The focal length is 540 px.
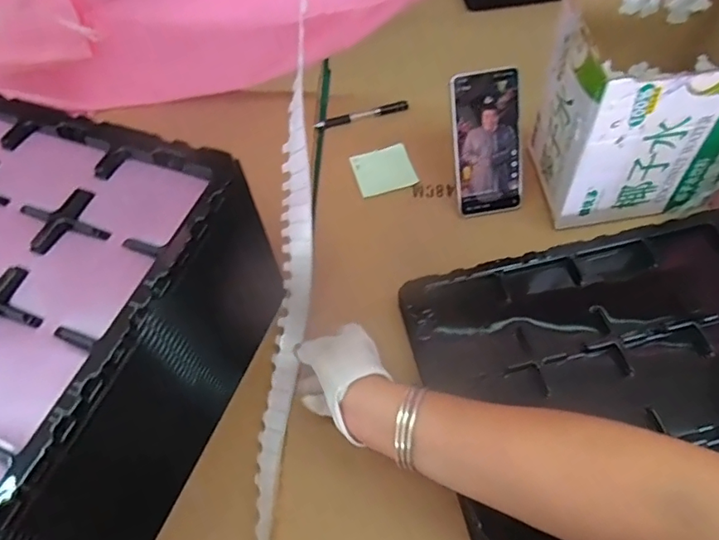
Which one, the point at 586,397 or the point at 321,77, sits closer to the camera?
the point at 586,397

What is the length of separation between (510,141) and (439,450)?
38.3 cm

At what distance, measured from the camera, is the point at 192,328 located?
510 millimetres

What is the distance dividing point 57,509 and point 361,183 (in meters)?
0.474

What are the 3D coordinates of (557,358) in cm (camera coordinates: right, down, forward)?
(19.2, 8.6, 52.4)

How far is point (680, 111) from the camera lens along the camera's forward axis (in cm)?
50.9

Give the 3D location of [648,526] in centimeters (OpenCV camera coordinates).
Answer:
(17.0, 15.1, 31.6)

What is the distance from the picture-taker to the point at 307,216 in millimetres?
540

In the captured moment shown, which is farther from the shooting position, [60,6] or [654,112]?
[60,6]

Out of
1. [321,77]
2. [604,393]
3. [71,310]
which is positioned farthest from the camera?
[321,77]

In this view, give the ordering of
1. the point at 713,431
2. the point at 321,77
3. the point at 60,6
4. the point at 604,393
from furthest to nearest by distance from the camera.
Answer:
the point at 321,77, the point at 60,6, the point at 604,393, the point at 713,431

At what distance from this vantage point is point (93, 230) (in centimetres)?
43.2

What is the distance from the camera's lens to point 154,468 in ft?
1.614

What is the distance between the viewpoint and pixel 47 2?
0.626 metres

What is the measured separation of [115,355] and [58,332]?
0.053 m

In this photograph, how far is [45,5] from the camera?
63.3 centimetres

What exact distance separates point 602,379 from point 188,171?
0.448 meters

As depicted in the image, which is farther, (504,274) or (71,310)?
(504,274)

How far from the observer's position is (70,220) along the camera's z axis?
0.433 meters

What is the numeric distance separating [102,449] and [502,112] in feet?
1.717

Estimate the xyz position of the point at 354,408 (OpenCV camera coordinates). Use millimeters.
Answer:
(-4, 112, 435)

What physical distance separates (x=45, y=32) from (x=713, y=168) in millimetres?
791

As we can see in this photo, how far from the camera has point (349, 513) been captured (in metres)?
0.495
